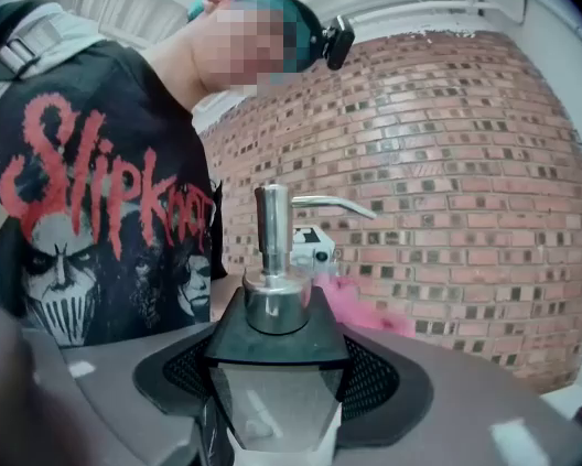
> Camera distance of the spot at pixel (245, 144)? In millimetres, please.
It's roughly 1030 millimetres from the lens.
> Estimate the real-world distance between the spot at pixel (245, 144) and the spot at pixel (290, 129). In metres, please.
About 0.362 metres, straight-line.
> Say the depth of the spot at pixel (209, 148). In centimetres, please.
131.1 centimetres, roughly.
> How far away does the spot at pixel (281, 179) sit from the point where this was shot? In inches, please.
It's about 32.7 inches away.
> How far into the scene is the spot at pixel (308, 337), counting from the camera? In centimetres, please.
Depth: 8.0 centimetres.
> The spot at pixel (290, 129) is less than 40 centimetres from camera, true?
No.
